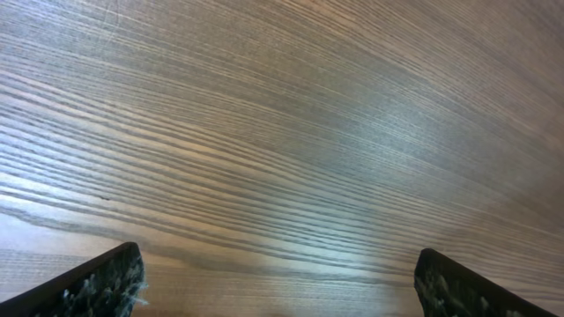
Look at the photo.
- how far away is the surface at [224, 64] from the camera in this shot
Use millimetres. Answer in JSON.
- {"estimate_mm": 236}
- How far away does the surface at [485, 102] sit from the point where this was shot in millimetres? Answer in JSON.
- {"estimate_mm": 334}
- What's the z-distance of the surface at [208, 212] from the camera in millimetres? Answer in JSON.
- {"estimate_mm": 284}
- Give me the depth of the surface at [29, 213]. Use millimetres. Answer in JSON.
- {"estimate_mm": 236}
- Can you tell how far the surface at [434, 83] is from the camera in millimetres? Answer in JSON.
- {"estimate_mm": 303}
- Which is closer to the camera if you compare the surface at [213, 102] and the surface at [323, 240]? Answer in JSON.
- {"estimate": "surface at [213, 102]"}
